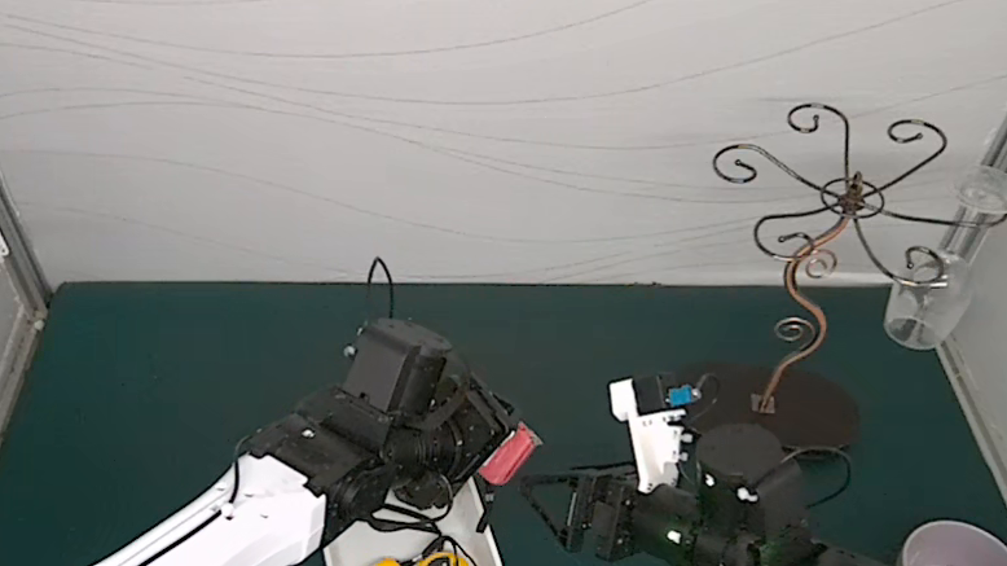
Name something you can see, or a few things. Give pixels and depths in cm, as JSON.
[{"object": "brown metal jewelry stand", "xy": [804, 231], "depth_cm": 82.7}, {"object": "clear glass cup", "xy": [932, 290], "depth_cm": 92.2}]
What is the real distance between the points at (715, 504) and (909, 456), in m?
0.551
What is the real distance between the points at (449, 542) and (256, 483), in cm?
41.7
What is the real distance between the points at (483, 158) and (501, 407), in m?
0.455
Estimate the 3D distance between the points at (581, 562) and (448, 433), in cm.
14.4
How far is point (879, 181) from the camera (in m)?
0.883
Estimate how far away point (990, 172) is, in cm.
111.1
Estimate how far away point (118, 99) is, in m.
1.040
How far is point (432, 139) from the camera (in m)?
1.111
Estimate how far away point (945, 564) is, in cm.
94.6
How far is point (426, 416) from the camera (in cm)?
67.4
